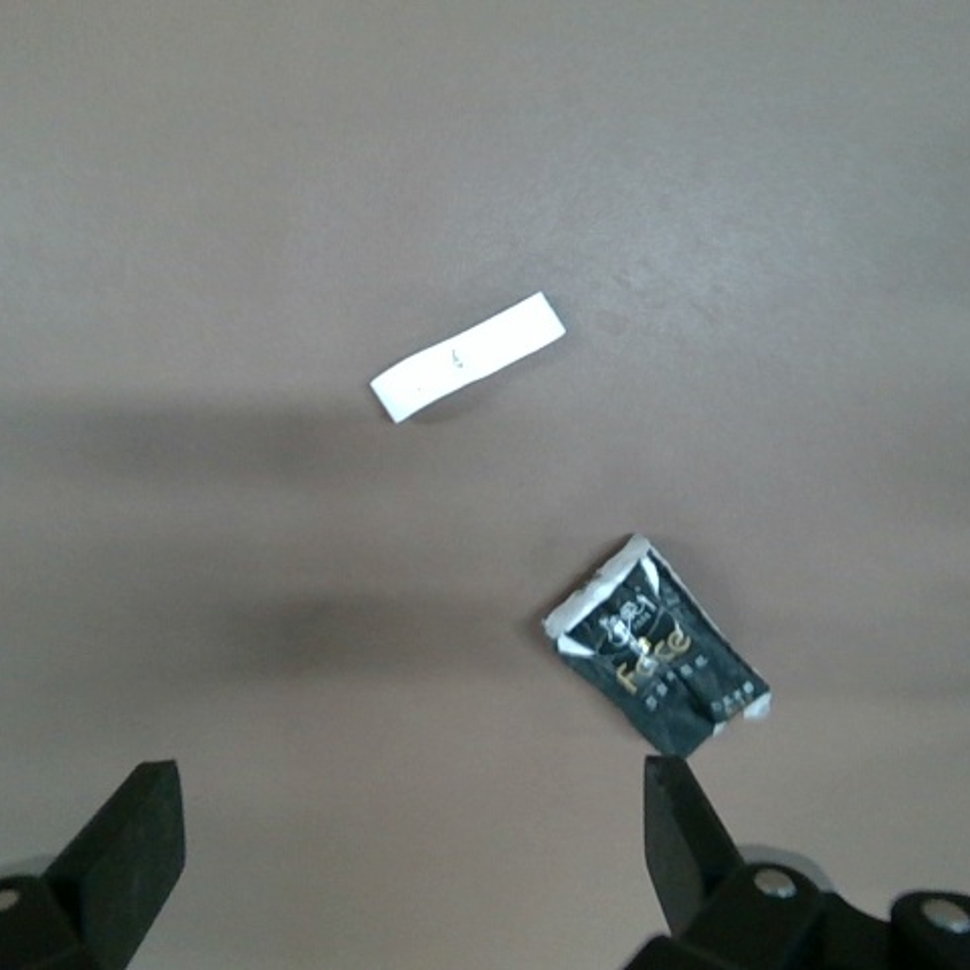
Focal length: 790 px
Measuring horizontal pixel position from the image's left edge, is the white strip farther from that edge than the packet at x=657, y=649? No.
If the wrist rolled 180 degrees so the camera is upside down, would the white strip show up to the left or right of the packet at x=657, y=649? Right.
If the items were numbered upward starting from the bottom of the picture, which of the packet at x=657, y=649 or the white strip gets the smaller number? The packet.
